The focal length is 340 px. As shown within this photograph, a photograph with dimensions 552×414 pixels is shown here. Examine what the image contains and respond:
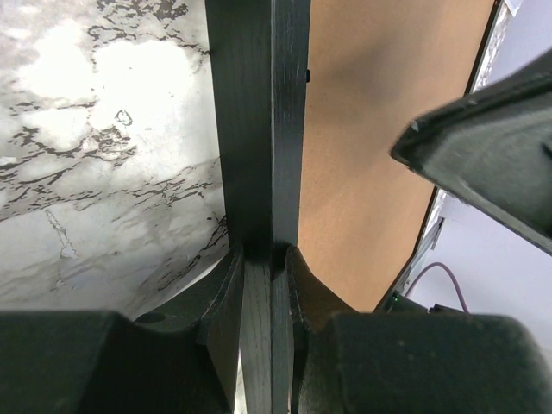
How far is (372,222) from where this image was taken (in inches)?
11.08

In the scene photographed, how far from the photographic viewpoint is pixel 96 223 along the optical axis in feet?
0.315

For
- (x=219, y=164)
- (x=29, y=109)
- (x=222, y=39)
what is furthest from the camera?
(x=219, y=164)

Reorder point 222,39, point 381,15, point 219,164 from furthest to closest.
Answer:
point 381,15, point 219,164, point 222,39

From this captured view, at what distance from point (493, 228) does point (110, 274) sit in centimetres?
78.8

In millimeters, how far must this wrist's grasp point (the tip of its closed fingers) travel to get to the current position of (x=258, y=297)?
23

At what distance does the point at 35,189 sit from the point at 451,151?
0.338 ft

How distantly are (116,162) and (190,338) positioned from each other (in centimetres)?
6.4

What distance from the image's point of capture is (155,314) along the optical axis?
0.074m

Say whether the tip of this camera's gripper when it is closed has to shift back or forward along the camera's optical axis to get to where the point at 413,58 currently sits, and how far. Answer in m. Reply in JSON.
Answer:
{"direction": "forward", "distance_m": 0.068}

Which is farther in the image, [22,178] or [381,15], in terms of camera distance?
[381,15]

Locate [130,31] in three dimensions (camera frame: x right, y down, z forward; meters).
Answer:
(-0.037, -0.045, 0.083)

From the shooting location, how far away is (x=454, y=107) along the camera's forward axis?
0.301 ft

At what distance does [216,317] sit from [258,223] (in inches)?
2.29

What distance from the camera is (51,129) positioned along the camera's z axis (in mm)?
78

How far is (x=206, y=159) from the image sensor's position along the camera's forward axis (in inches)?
4.79

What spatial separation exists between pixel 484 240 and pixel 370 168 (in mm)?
639

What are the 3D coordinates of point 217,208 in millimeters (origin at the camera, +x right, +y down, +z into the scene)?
(-25, -1, 137)

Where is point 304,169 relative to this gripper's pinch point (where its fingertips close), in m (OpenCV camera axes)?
(0.019, -0.038, 0.008)

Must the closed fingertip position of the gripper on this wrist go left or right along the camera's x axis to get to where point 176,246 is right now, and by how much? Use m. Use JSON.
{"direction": "left", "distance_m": 0.032}

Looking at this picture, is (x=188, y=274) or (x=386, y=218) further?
(x=386, y=218)

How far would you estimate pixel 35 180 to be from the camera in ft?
0.259

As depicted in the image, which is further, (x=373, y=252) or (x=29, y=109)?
(x=373, y=252)

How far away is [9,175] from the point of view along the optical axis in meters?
0.074

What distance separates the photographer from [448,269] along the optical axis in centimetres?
79.6

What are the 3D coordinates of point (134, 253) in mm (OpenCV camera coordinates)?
(-48, 14, 111)

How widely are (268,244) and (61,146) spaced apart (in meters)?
0.077
